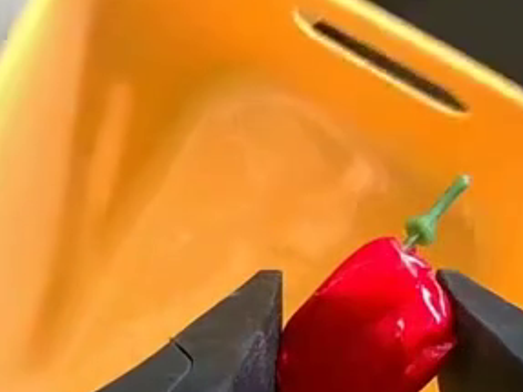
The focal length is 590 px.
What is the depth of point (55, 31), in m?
0.14
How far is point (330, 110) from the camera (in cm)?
19.0
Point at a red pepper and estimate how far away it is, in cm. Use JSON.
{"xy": [367, 338], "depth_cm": 9.5}
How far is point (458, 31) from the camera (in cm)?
20.3
